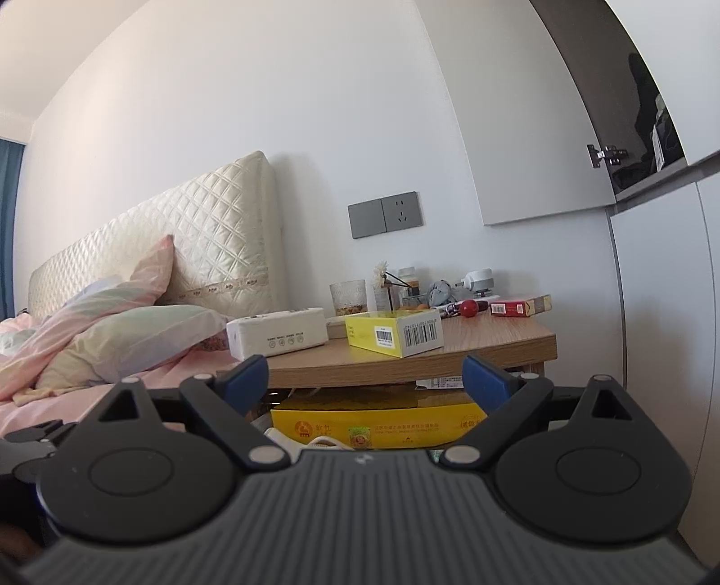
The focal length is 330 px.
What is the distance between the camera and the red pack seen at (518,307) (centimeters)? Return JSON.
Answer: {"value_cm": 42.1}
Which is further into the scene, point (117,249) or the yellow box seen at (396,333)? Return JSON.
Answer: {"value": "point (117,249)"}
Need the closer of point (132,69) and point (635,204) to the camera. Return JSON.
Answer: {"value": "point (635,204)"}
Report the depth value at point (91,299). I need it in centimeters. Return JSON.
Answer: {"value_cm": 51.4}
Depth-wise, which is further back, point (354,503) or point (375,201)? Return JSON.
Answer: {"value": "point (375,201)"}
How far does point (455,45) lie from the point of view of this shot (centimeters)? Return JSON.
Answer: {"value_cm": 71.9}
